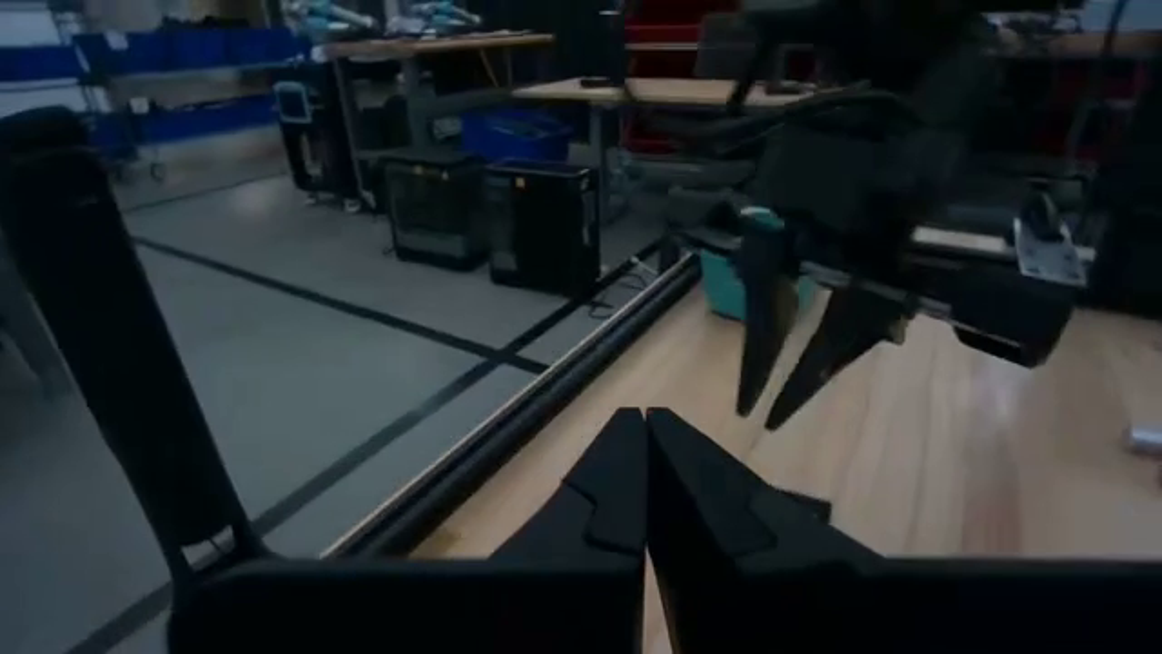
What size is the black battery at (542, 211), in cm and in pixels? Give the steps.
True span ~ 55.1 cm
Edges: (542, 162), (542, 289)
Apparent span = 289 - 162 = 127 px
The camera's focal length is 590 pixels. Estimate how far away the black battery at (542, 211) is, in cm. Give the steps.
Depth = focal length * true span / apparent span = 590 * 55.1 / 127 = 256.0 cm
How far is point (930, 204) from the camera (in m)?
0.24
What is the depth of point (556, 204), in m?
2.47
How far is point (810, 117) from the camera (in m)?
0.23
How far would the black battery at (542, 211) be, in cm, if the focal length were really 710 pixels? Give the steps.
Depth = focal length * true span / apparent span = 710 * 55.1 / 127 = 308.0 cm
